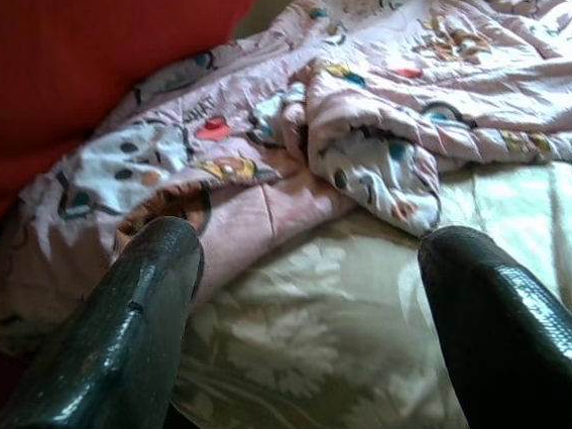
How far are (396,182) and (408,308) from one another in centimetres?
15.9

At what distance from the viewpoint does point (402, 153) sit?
1.626ft

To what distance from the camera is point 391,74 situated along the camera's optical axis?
0.700m

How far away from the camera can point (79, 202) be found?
0.477 meters

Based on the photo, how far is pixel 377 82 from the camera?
23.89 inches

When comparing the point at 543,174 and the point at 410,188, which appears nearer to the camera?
the point at 410,188

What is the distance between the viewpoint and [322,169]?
0.467 m

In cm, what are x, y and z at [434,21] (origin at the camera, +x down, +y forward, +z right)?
(-49.5, 104.8, 38.0)

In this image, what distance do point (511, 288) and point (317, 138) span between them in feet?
1.346

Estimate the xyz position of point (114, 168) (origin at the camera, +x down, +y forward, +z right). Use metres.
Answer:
(-0.059, 0.509, -0.218)

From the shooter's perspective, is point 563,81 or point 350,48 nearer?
point 563,81

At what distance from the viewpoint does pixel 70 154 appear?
1.947 feet

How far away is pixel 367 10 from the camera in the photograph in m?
1.113

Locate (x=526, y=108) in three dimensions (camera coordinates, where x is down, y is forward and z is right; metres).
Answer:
(-0.159, 0.612, 0.360)

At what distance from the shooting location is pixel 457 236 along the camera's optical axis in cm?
9.3

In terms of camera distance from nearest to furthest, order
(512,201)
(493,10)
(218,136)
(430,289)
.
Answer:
(430,289)
(512,201)
(218,136)
(493,10)

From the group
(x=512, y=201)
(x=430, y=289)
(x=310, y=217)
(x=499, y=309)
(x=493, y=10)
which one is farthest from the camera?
(x=493, y=10)

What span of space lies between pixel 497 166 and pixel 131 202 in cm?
48.7

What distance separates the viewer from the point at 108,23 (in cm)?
49.7

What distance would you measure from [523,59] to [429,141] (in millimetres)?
506

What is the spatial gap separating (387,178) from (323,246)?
0.116 metres

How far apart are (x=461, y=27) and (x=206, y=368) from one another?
98.9 centimetres

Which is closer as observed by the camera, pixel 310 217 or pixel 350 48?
pixel 310 217
